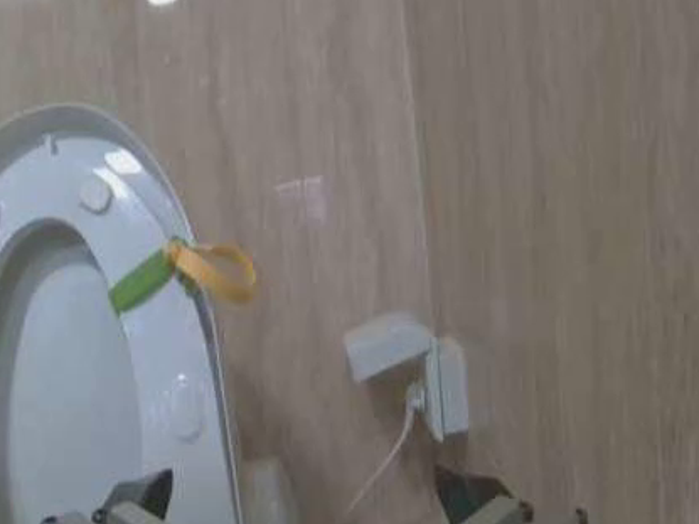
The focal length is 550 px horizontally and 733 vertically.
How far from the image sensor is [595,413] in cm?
42.6

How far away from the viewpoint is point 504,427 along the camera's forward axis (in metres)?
0.61

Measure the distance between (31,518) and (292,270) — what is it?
17.30 inches

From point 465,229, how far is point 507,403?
17.2 cm

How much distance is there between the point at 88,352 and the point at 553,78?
497mm

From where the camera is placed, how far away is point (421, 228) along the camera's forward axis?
0.85 meters

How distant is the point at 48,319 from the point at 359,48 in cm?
53.2

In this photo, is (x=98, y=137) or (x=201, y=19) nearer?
(x=98, y=137)

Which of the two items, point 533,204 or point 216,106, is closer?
point 533,204

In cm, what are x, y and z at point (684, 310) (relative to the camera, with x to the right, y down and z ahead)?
(18.5, 2.1, 32.3)

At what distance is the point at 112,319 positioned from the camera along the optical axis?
57.3cm

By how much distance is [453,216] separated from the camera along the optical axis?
0.73m

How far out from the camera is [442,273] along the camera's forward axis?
0.81 m

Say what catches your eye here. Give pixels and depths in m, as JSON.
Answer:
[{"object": "raised toilet lid", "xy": [12, 395], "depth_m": 0.558}, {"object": "small white wall box", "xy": [450, 388], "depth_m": 0.726}]

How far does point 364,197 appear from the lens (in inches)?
33.20

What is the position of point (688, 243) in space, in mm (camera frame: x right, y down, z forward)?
(182, -7, 317)

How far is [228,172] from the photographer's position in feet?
2.74
